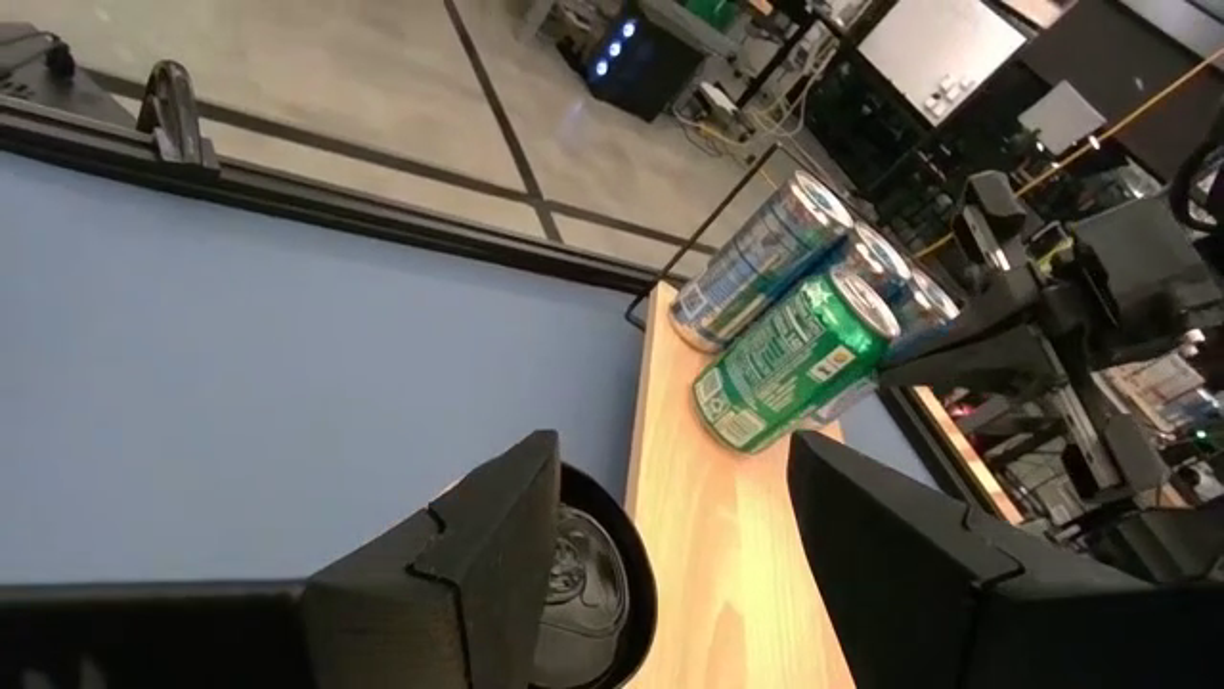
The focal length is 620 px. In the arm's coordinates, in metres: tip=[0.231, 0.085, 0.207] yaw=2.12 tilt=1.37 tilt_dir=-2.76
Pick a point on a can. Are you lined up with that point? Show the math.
Can: pixel (584, 582)
Going straight down, the gripper lands: below the picture
Offset right in the picture: about 0.011 m
Offset up in the picture: about 0.003 m
Picture right, in the arm's axes = (cos(yaw), sin(yaw)) = (cos(2.12), sin(2.12)) = (-0.522, 0.853)
Picture up, in the arm's axes = (-sin(yaw), cos(yaw)) = (-0.853, -0.522)
Move = offset right * picture right + offset up * picture up = 0.011 * (-0.522, 0.853) + 0.003 * (-0.853, -0.522) = (-0.008, 0.008) m
New position = tip + move = (0.231, 0.085) + (-0.008, 0.008) = (0.223, 0.093) m
Distance to move = sqrt((-0.008)^2 + 0.008^2) = 0.011 m
Lined up (within 0.02 m)? 0.011 < 0.02, so yes
